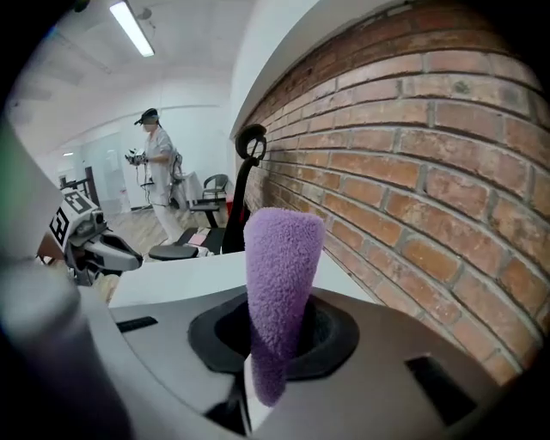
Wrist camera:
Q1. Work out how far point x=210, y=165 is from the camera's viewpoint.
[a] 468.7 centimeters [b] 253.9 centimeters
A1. [b]

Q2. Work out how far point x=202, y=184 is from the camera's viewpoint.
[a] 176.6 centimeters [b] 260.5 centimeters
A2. [b]

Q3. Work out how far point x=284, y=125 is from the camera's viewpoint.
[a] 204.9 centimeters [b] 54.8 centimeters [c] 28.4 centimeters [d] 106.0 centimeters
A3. [b]

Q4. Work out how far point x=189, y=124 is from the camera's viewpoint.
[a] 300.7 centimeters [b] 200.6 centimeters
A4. [b]

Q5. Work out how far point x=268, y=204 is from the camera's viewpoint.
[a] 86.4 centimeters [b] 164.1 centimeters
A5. [a]

